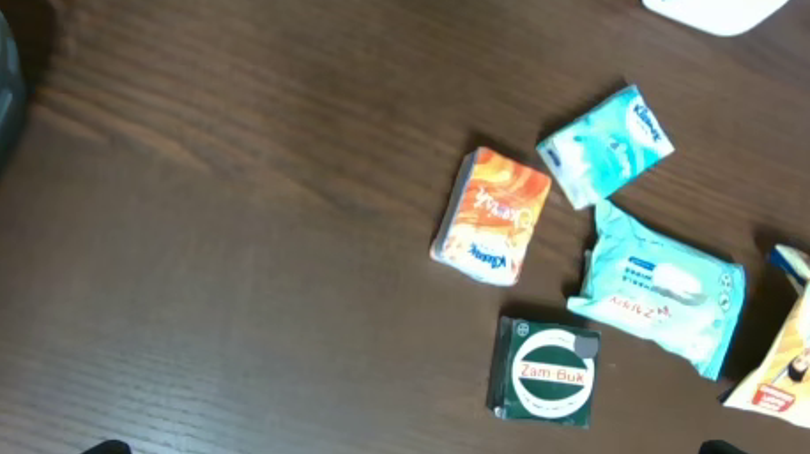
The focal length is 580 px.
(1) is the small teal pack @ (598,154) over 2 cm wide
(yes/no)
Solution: yes
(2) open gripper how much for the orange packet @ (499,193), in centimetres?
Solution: 5.5 cm
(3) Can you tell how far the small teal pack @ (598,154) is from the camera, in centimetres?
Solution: 36.7 cm
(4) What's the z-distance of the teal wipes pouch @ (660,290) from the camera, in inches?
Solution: 14.5 in
